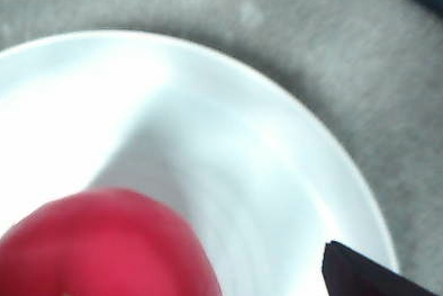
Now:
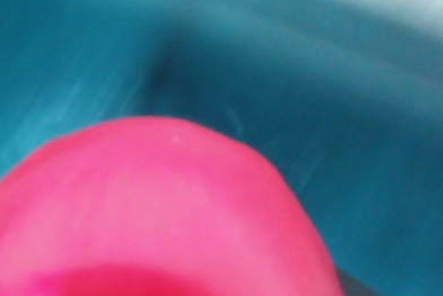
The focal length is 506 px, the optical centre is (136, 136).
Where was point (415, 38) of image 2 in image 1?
out of view
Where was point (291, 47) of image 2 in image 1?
out of view
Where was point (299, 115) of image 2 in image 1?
out of view
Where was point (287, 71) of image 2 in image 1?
out of view
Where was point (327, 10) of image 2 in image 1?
out of view
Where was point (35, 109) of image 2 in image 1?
out of view
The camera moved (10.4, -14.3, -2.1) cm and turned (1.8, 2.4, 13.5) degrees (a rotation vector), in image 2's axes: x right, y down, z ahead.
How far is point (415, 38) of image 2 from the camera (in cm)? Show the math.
Same point in image 1: out of view, so can't triangulate
Depth by eye: about 17.8 cm
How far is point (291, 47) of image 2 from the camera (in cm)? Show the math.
Same point in image 1: out of view, so can't triangulate
Depth by eye: about 18.3 cm
